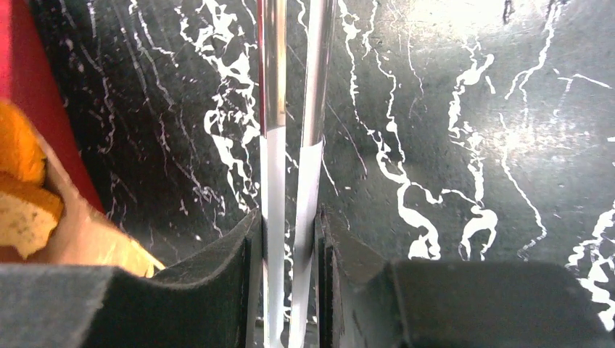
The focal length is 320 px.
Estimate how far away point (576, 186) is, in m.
0.19
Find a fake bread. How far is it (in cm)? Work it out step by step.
Pixel: (30, 206)
Opposite edges: (6, 245), (35, 185)
Size in pixels = √((35 - 6)² + (245 - 185)²) = 67 px
Real size ≈ 6.3 cm
Depth = focal length × real size / size in pixels = 320 × 6.3 / 67 = 30.1 cm
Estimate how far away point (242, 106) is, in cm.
25.1
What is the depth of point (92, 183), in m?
0.35
